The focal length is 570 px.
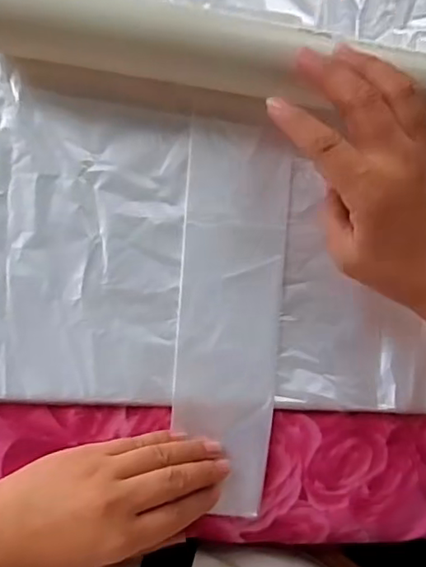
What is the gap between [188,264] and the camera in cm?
35.5

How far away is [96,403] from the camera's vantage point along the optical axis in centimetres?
34.3

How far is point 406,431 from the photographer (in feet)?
1.188

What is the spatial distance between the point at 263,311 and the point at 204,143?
0.107 m

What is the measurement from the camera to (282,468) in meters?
0.351

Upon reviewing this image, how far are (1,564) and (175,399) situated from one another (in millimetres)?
131

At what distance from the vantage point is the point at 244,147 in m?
0.362

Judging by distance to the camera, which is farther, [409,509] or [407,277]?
[409,509]

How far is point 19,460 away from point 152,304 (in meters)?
0.124

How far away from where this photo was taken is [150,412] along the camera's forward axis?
0.346 meters

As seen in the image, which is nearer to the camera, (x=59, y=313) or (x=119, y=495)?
(x=119, y=495)

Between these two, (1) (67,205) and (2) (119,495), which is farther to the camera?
(1) (67,205)

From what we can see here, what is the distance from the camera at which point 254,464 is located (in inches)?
13.65

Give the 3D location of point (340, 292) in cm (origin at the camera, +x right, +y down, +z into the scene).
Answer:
(8.1, 0.8, 36.5)

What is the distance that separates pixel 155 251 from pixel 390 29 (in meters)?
0.201

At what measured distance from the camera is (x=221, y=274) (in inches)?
14.01

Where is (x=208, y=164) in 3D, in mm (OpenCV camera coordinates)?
(-3, -69, 360)

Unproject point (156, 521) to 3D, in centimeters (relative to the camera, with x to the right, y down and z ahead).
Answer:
(-3.1, 13.1, 30.0)

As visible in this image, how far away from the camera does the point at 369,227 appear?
300 millimetres

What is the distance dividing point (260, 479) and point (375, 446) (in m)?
0.079

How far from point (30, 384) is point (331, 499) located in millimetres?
202
